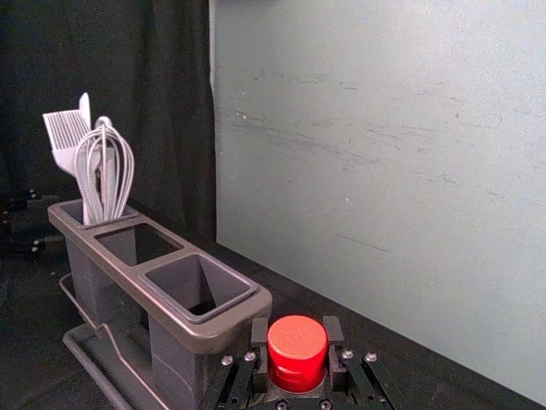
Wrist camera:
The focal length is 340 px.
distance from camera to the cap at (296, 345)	13.7 centimeters.
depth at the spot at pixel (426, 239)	69.1 centimeters.
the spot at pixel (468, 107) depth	58.4 centimeters.
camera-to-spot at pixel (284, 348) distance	13.5 centimeters.
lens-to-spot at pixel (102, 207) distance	30.3 centimeters.
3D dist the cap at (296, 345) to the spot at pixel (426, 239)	63.5 centimeters.
